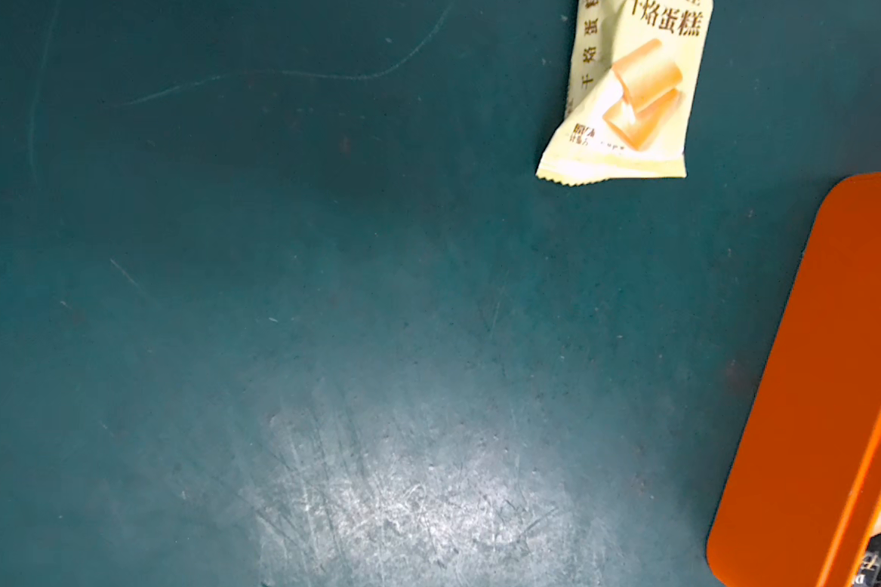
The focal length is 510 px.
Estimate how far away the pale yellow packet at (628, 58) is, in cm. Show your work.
True size ≈ 4.2 cm
Opposite edges: (573, 51), (698, 68)
Size in the image = sqrt((698 - 573)^2 + (68 - 51)^2) = 126 px
Distance = focal length * true size / size in the image = 510 * 4.2 / 126 = 17.0 cm
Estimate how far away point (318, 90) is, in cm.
16.3
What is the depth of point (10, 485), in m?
0.168
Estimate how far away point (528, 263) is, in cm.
19.0
